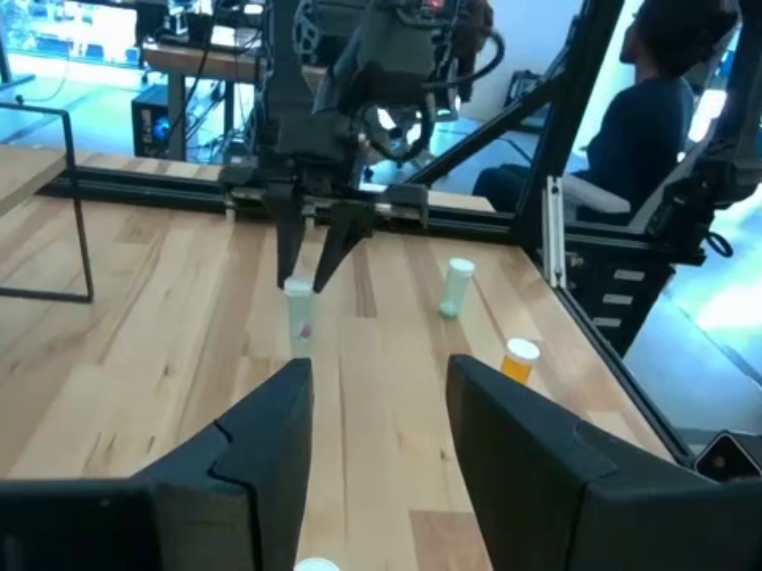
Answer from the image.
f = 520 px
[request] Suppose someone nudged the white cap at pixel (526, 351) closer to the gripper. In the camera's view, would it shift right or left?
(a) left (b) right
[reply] a
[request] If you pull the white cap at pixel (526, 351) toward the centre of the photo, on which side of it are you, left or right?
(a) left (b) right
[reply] a
